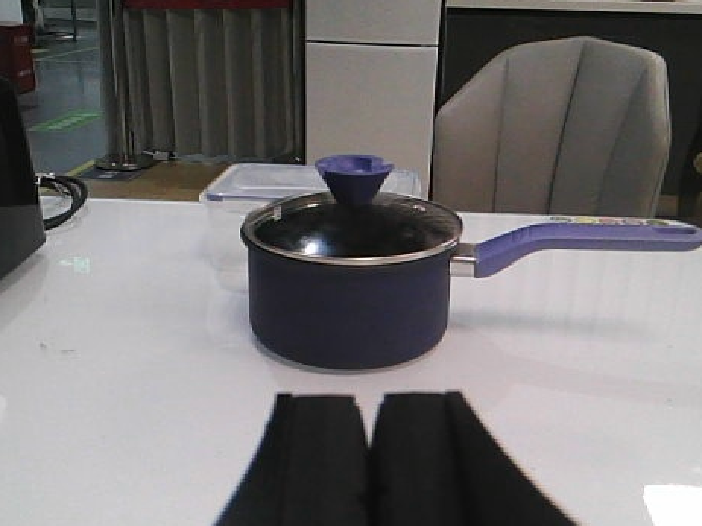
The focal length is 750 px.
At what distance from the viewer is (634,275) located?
2.447 feet

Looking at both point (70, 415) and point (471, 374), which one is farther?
point (471, 374)

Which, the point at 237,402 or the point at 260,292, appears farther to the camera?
the point at 260,292

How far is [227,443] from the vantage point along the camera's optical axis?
464 mm

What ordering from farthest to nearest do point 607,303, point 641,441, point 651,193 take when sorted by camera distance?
1. point 651,193
2. point 607,303
3. point 641,441

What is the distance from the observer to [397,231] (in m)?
0.559

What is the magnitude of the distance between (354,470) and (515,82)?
1.600m

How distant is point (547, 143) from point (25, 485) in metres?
1.378

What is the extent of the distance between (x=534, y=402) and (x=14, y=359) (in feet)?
1.232

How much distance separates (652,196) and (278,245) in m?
1.122

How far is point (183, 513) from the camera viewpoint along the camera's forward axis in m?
0.404

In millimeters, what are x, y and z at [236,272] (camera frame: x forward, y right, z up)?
(730, -112, -10)

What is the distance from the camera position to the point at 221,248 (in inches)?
28.99

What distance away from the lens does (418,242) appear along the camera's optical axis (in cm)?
54.6

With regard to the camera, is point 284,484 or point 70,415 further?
point 70,415

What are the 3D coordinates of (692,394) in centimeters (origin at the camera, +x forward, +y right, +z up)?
(53.2, 24.1, -9.3)

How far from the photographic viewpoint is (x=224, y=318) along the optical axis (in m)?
0.630

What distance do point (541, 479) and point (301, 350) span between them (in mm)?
193

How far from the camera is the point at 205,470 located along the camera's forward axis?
1.437 ft

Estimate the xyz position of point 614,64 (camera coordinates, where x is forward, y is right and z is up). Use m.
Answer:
(1.518, 0.536, 0.403)

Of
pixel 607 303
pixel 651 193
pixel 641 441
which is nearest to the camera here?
pixel 641 441

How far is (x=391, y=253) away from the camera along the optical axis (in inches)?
20.71

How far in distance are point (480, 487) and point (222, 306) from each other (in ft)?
1.888
